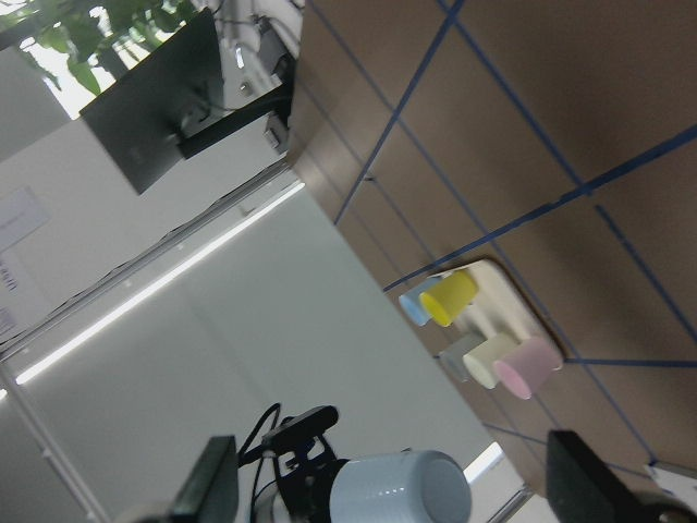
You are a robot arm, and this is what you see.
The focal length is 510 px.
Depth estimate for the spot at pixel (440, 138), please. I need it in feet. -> About 2.4 feet
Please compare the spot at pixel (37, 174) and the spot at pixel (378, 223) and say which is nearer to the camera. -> The spot at pixel (378, 223)
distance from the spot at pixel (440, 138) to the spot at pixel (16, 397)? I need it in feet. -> About 4.1 feet
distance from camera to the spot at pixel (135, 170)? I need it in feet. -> About 3.8 feet
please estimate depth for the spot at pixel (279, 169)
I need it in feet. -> About 4.8 feet
